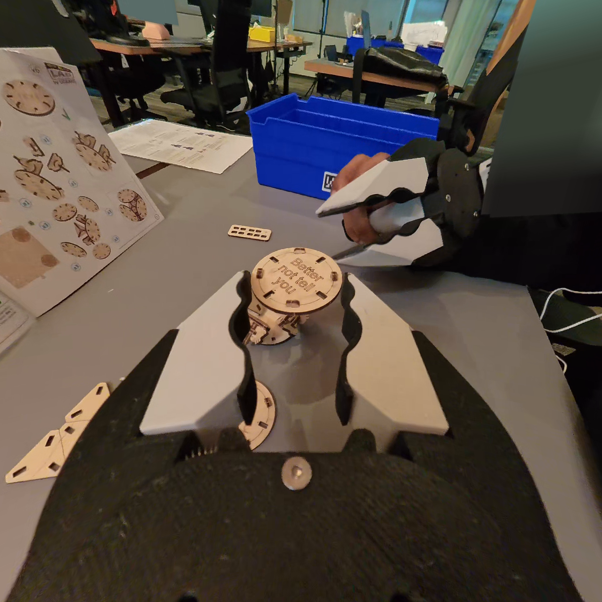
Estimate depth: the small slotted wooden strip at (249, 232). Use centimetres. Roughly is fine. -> 33 centimetres.
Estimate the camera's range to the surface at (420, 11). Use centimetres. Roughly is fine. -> 458 centimetres.
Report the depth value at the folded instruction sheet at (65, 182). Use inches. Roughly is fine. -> 9 inches.
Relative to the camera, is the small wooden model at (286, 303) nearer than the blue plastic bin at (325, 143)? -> Yes.
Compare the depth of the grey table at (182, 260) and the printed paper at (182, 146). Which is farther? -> The printed paper.
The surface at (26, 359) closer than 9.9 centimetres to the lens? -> No.
